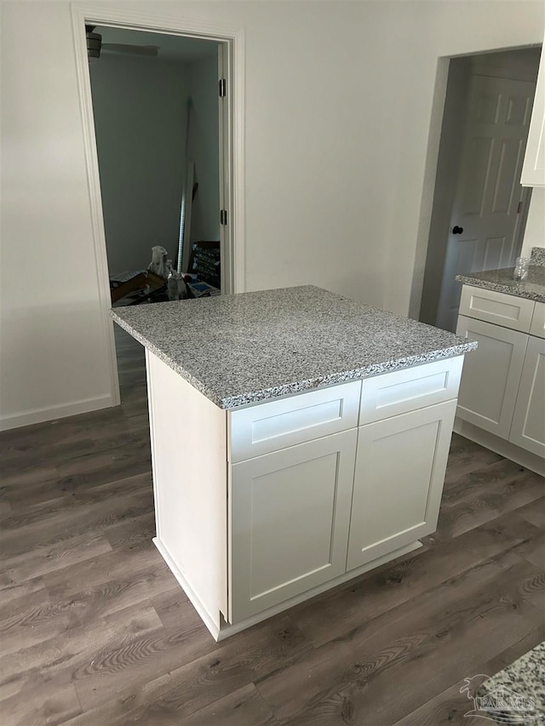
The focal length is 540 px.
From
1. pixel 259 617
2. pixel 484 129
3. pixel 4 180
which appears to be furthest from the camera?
pixel 484 129

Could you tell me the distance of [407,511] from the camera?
79.4 inches

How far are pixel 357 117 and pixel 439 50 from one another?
2.15 feet

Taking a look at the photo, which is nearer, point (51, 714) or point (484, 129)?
point (51, 714)

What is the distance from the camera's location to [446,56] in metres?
3.55

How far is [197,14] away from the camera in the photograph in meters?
2.94

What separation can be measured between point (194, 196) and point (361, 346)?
4.93 m

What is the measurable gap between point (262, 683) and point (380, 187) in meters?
3.33

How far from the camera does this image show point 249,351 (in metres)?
1.67

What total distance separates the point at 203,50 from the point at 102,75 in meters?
1.12

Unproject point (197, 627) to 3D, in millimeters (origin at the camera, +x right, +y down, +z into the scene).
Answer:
(-251, 891, 1825)

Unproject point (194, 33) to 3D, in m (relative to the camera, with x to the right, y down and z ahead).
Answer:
(-0.43, -1.80, 2.96)

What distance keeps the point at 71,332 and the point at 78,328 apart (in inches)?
1.8

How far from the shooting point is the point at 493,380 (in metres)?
2.83

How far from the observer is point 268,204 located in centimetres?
353

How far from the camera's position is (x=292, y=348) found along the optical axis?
1708mm

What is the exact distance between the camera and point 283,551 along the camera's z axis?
5.65ft

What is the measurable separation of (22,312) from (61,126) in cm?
99

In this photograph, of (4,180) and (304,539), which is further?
(4,180)

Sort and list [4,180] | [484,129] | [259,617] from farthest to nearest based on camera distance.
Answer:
[484,129], [4,180], [259,617]

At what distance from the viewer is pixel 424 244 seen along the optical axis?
4008 millimetres

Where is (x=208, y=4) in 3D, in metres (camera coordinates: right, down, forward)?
(-0.35, -1.95, 2.95)

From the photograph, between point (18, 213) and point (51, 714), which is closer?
point (51, 714)
